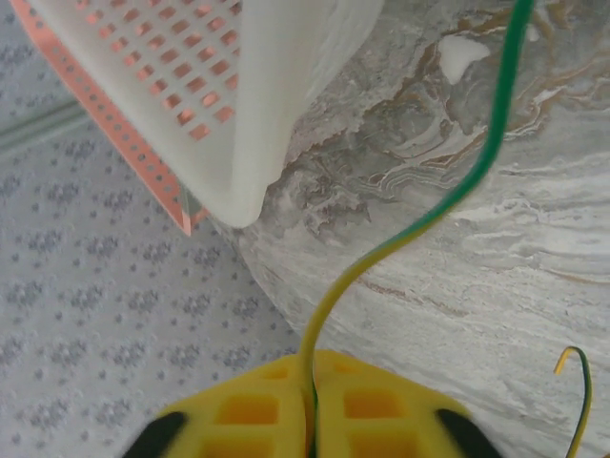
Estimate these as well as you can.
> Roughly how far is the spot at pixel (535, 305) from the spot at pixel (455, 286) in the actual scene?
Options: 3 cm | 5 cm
5 cm
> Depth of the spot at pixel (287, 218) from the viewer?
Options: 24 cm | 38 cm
38 cm
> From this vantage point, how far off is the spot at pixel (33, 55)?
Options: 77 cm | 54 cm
54 cm
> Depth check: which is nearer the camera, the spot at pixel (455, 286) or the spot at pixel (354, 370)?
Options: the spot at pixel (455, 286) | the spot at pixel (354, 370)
the spot at pixel (354, 370)
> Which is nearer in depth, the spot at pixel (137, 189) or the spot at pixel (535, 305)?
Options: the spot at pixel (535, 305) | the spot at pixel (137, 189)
the spot at pixel (535, 305)
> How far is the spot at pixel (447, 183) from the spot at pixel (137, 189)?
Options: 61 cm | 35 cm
61 cm
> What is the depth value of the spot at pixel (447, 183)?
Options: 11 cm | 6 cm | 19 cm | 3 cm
19 cm
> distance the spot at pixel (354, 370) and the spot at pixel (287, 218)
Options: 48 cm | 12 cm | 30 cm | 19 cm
30 cm
